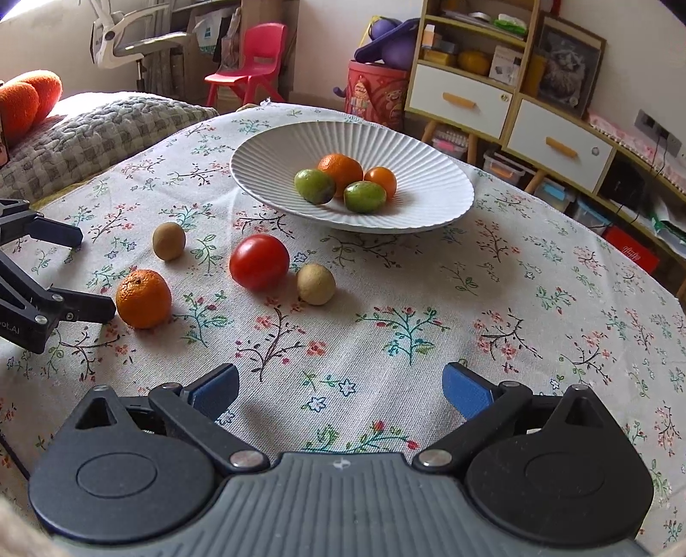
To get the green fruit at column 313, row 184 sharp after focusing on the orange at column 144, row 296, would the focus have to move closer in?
no
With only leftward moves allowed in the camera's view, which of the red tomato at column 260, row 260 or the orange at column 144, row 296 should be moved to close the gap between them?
the red tomato
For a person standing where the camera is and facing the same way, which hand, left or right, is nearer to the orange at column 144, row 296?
left
